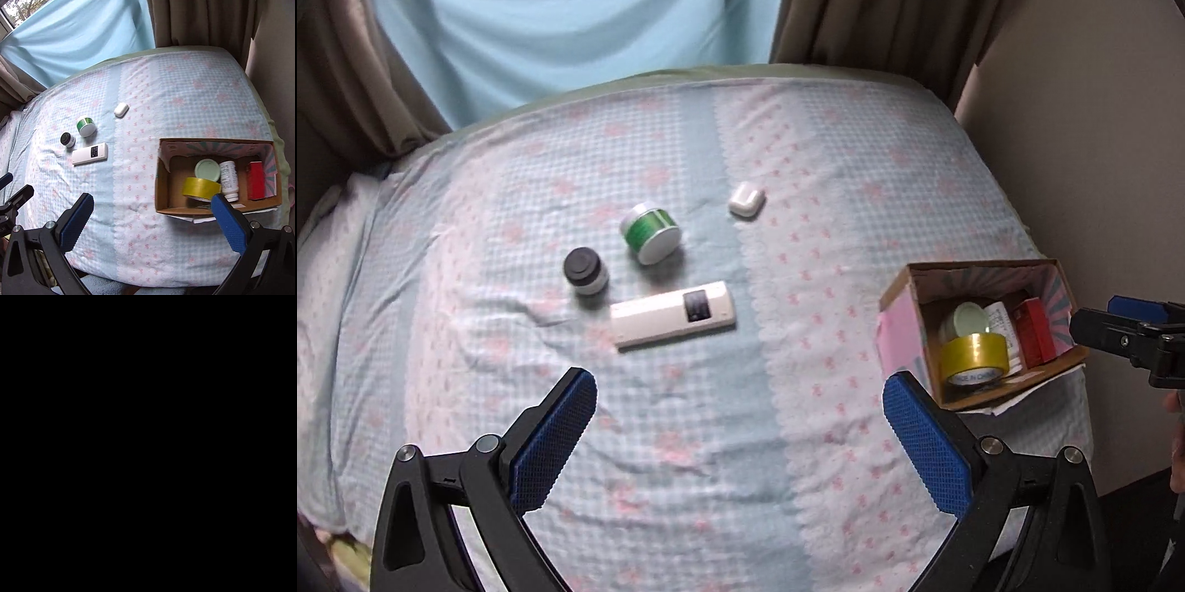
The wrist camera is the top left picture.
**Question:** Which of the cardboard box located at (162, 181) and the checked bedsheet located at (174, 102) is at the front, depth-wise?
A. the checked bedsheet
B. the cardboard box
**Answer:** B

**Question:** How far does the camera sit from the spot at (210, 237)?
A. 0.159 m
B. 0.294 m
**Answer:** B

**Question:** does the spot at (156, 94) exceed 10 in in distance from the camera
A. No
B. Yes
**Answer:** B

